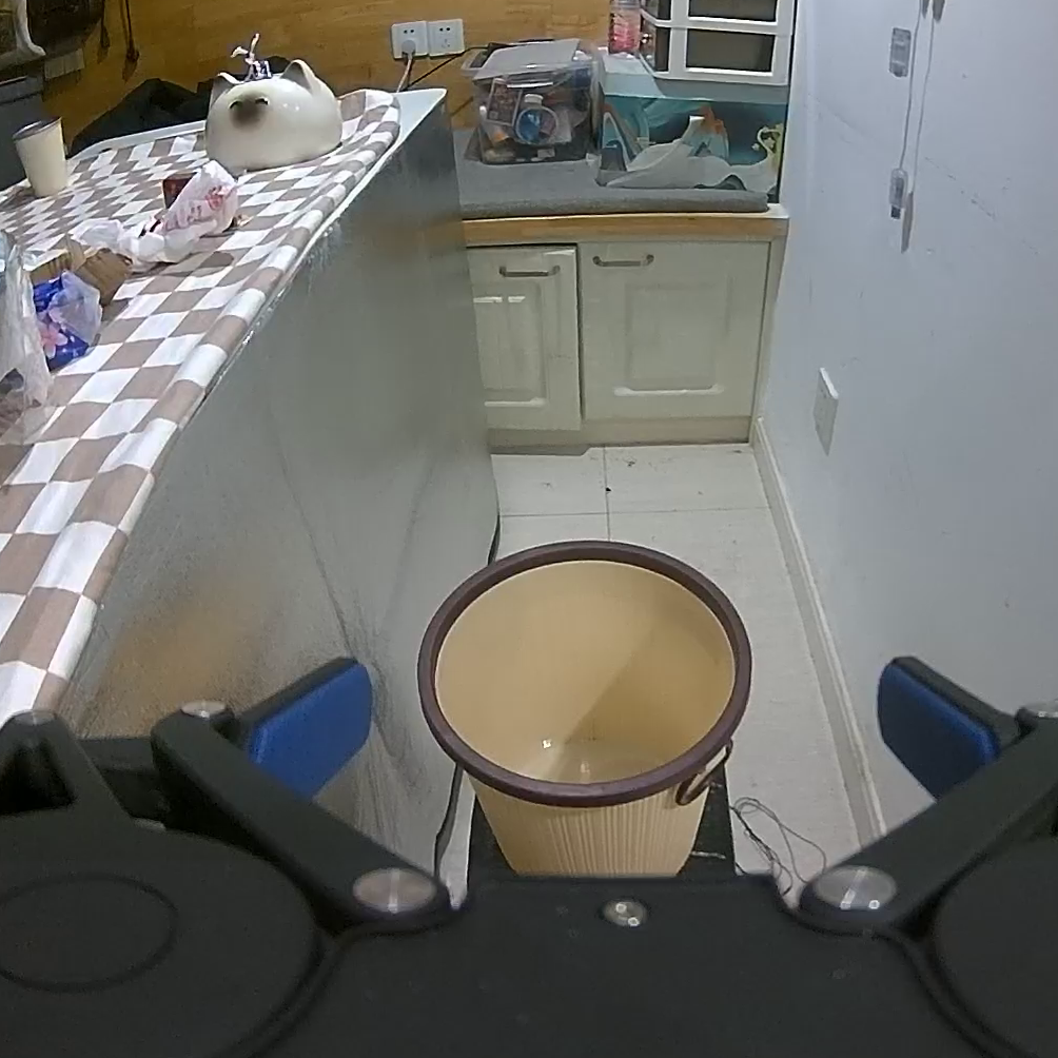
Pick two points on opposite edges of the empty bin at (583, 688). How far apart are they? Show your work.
Physical span ≈ 22.7 cm
Edge pixels: (423, 708), (746, 708)
Span in pixels = 746 - 423 = 323 px
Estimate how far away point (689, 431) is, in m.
1.62
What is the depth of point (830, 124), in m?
1.04
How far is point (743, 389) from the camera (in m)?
1.56
